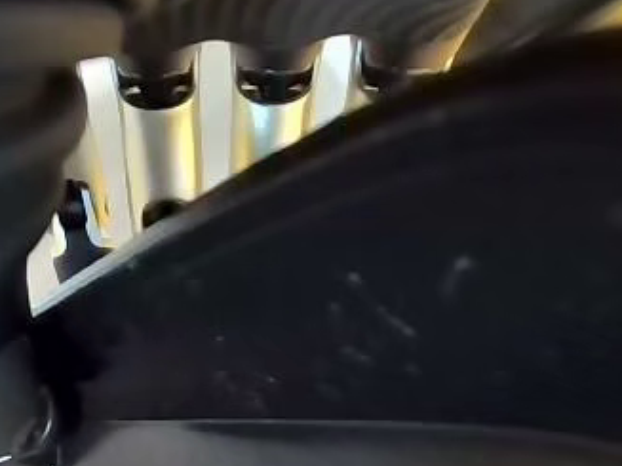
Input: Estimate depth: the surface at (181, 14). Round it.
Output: 3 inches
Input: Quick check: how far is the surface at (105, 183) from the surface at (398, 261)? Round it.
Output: 3 inches
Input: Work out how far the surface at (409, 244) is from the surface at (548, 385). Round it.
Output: 1 inch
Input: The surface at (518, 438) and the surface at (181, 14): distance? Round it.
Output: 3 inches
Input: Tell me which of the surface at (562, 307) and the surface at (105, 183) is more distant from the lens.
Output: the surface at (105, 183)
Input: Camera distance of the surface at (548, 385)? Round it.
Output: 3 inches
